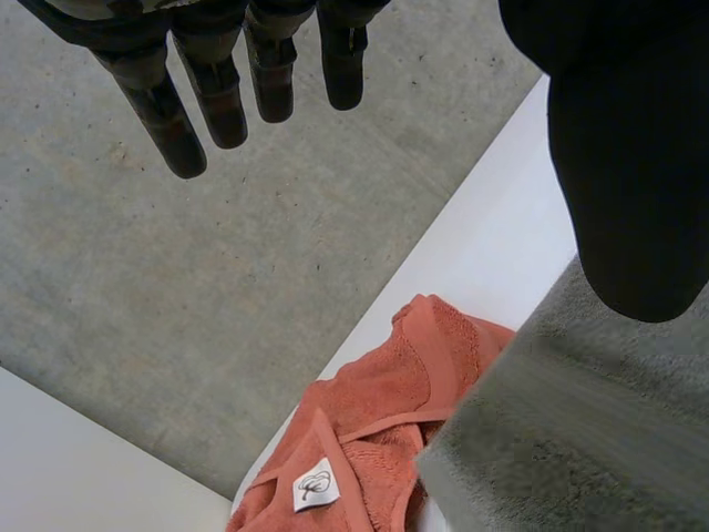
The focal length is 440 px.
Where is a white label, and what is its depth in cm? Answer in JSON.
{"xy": [316, 488], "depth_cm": 31.6}
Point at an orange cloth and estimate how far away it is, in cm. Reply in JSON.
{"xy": [370, 418], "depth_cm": 35.7}
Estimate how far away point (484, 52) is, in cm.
66.9
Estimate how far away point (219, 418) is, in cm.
64.2
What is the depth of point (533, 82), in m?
0.69
